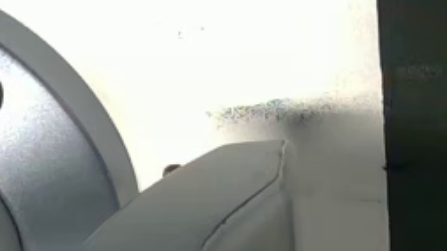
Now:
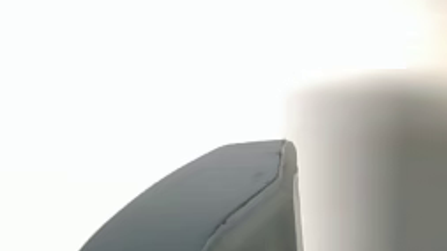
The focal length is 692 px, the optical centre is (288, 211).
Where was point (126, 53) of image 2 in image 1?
out of view
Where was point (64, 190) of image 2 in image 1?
out of view
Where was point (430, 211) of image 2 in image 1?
out of view
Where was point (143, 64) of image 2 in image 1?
out of view
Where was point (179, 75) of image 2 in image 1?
out of view
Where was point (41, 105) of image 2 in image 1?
out of view
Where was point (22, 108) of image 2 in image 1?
out of view
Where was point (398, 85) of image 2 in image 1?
out of view
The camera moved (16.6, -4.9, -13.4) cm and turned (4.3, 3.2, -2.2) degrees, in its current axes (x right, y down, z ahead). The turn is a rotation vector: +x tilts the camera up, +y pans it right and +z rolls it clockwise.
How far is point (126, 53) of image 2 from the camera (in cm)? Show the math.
Same point in image 1: out of view, so can't triangulate
Depth by eye ≈ 21.1 cm
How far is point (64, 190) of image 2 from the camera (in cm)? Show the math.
Same point in image 1: out of view, so can't triangulate
Depth by eye ≈ 24.3 cm
